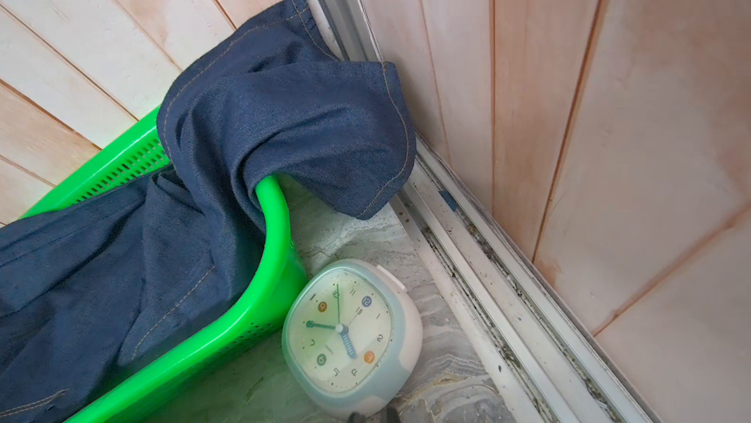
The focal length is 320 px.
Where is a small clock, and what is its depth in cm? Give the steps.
Pixel: (353, 333)
Edges: (299, 295), (406, 380)
Apparent size = √((406 - 299)² + (380 - 295)²) = 137 px
True size ≈ 10.2 cm
Distance from the camera = focal length × true size / apparent size = 320 × 10.2 / 137 = 23.8 cm
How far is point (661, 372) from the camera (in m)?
0.184
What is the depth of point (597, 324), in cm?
22.4
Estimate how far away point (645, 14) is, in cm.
9.3
